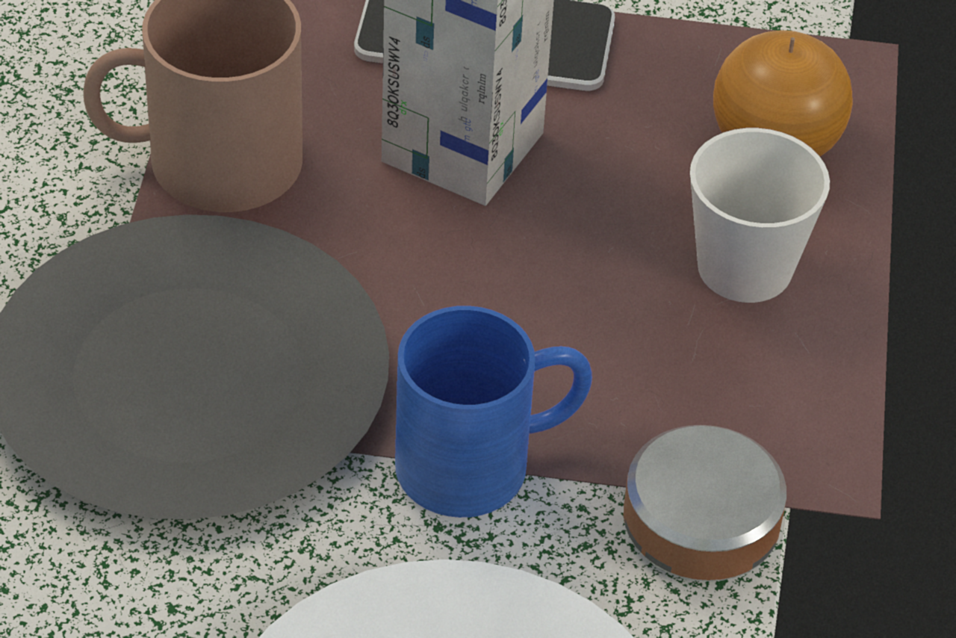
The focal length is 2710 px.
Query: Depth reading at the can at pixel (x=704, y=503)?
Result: 4.7 ft
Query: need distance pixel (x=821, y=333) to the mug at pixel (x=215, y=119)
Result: 1.2 ft
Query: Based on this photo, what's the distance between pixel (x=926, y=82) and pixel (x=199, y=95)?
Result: 5.5 ft
